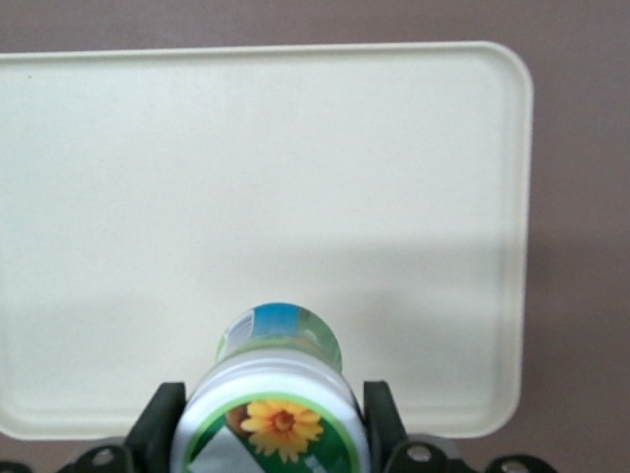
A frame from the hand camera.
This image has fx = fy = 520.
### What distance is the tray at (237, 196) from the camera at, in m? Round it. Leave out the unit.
0.35

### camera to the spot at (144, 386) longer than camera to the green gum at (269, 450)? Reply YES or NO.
YES

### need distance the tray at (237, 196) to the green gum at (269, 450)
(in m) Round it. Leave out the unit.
0.24

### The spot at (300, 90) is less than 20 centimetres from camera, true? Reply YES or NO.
NO

